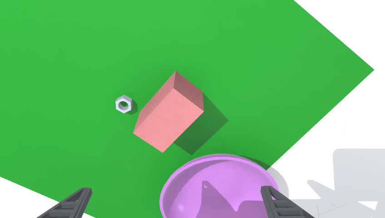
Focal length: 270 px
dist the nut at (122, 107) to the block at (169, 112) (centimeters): 5.6
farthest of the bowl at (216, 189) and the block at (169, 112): bowl
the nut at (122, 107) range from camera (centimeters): 23.8
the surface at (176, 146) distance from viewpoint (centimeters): 26.2
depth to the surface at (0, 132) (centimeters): 25.3
